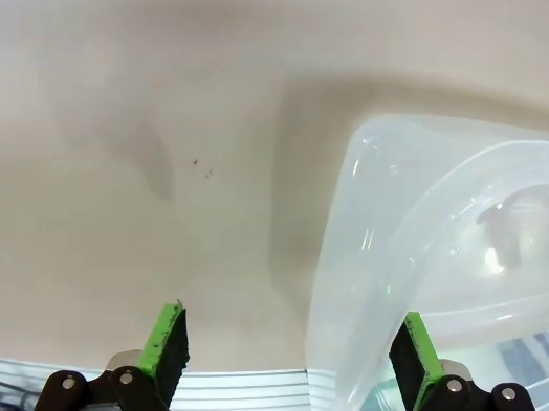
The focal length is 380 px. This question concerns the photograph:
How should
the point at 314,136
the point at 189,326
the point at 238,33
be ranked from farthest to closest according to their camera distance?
the point at 189,326 > the point at 314,136 > the point at 238,33

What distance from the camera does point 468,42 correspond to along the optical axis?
160mm

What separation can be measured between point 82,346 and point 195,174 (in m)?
0.147

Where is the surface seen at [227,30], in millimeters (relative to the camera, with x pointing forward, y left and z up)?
(143, 19, 72)

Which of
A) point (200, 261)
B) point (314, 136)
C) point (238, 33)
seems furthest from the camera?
point (200, 261)

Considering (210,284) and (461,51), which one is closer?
(461,51)

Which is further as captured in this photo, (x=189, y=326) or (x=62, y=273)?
(x=189, y=326)

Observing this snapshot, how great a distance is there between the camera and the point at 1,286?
183mm

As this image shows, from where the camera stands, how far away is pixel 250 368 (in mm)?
252

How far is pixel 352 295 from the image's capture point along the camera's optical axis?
0.740 feet

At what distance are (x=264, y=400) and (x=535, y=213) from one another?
45.4cm

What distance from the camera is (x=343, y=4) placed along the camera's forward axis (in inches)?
5.70

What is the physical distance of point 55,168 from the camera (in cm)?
15.8

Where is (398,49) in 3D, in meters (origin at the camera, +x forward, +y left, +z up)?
(0.158, -0.057, 0.072)

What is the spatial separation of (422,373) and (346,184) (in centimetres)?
10.5

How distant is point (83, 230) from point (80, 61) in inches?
3.34

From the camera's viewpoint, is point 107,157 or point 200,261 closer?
point 107,157

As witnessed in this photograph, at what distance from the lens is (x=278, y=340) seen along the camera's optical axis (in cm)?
24.0

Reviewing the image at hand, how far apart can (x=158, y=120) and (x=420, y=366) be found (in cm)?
14.0

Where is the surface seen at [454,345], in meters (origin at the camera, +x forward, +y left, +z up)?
(0.278, -0.151, -0.115)

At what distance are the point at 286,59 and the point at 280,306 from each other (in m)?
0.143

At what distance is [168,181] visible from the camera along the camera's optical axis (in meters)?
0.172

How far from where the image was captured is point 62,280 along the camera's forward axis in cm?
18.9
